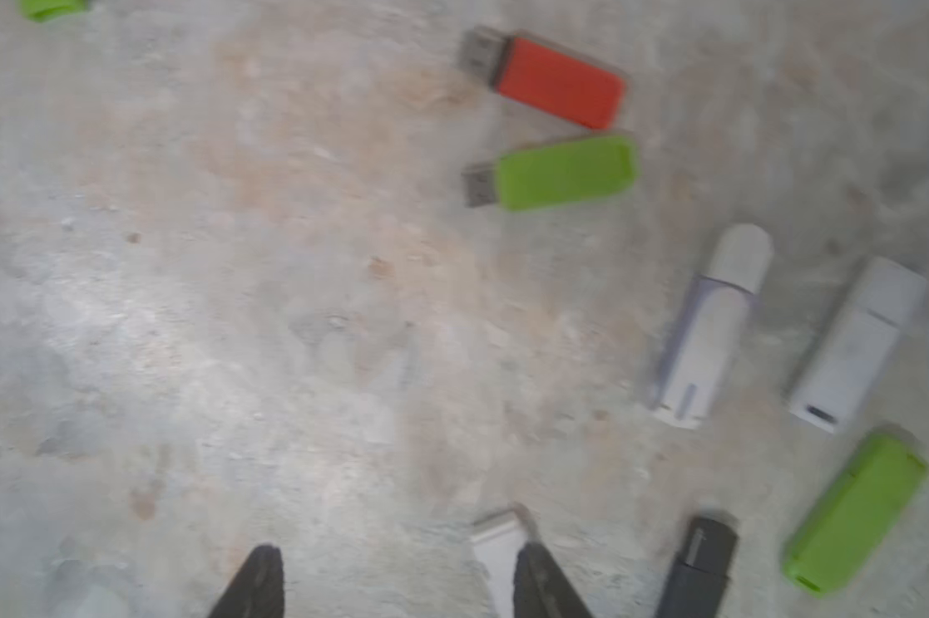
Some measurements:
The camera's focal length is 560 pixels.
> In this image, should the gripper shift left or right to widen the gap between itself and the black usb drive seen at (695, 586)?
left
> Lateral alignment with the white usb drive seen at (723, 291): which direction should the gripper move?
right
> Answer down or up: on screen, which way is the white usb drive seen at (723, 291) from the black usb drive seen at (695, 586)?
up
